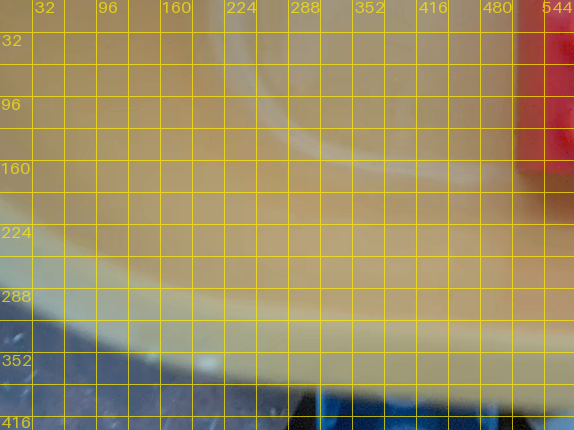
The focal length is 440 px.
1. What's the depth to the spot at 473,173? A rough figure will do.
87 mm
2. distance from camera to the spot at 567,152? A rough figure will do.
67 mm
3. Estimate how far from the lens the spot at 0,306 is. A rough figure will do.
124 mm
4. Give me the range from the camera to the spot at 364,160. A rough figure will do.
92 mm
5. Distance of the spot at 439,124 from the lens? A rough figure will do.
89 mm
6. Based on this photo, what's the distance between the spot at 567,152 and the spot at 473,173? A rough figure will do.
22 mm
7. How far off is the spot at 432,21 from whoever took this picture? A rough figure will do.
88 mm
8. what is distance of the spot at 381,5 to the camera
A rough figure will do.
91 mm
